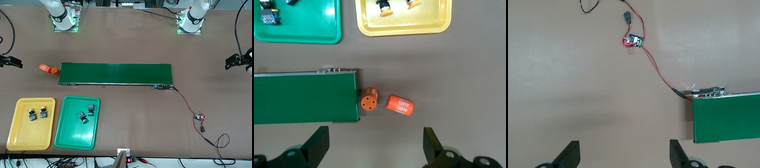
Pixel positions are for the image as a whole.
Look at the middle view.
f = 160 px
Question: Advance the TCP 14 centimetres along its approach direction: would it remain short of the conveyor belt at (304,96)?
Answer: yep

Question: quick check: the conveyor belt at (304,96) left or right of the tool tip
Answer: left

